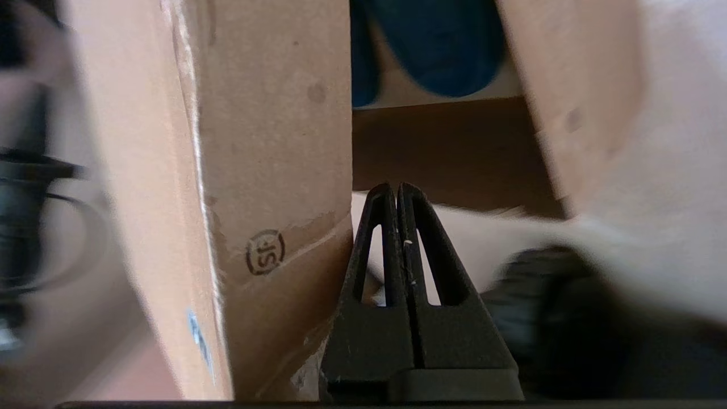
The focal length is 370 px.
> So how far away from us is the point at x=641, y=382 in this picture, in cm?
~30.6cm
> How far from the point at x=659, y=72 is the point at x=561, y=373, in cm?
~25.2cm
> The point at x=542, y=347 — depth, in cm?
~32.8cm
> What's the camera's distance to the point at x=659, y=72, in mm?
~227mm
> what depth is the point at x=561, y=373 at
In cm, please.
~32.2cm
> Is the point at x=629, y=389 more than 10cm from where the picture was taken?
yep
